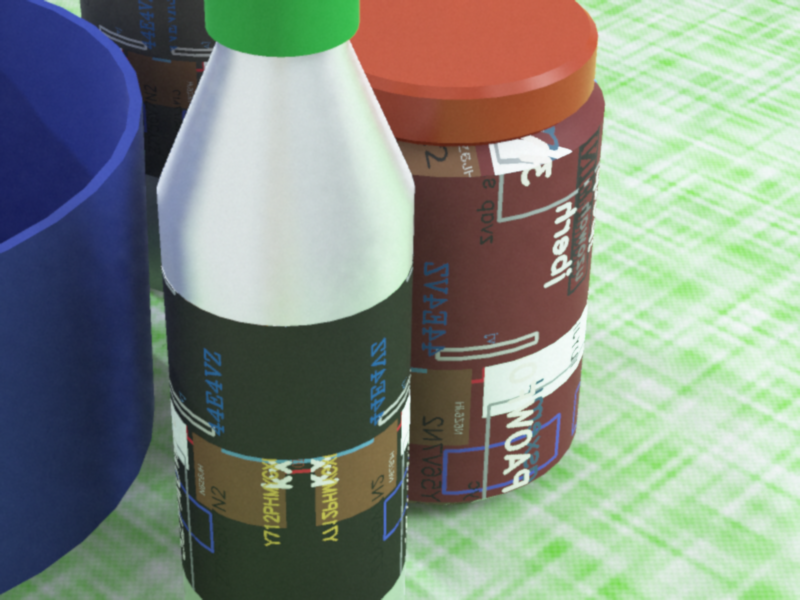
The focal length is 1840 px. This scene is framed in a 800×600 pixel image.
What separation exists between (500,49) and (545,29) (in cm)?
1.5

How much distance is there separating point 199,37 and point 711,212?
186mm

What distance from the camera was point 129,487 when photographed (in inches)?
18.81

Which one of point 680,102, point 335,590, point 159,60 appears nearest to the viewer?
point 335,590

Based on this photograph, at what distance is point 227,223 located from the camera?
0.36 meters

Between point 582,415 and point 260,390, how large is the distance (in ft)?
0.50

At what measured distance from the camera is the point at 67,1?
717 millimetres

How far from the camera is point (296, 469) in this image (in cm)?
38.9

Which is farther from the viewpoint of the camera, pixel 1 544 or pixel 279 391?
pixel 1 544

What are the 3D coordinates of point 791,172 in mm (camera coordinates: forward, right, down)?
(617, 131, -43)

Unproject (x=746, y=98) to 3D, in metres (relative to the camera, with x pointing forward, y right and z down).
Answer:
(0.660, 0.124, -0.072)

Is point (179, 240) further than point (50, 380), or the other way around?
point (50, 380)

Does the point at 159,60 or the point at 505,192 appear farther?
the point at 159,60

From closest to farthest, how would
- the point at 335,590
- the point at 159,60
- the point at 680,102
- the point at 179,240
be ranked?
1. the point at 179,240
2. the point at 335,590
3. the point at 159,60
4. the point at 680,102

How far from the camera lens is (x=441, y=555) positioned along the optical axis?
45.8 cm

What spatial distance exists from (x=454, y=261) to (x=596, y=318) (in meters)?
0.13

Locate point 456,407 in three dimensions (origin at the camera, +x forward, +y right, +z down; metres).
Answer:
(0.449, 0.014, 0.026)

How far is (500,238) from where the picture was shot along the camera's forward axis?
42.3cm

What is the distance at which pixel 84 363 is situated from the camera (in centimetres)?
43.5

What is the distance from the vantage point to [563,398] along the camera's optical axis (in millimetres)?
468

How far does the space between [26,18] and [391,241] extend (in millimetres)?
177

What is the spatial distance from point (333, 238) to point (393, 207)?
0.02 m

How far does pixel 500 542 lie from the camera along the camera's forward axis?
1.518ft
